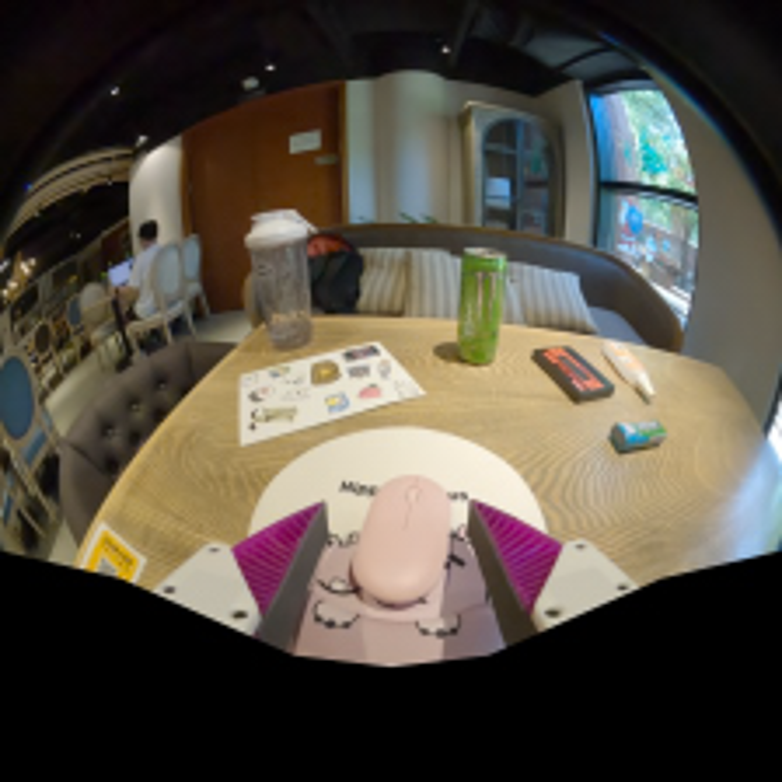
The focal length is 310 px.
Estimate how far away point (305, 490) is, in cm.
24.4
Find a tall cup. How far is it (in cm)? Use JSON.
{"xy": [274, 242], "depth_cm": 36.1}
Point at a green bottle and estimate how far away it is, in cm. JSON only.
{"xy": [483, 298], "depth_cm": 35.9}
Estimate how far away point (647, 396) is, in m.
0.323
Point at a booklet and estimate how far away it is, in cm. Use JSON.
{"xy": [281, 399], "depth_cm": 35.9}
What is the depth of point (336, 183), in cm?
237.0
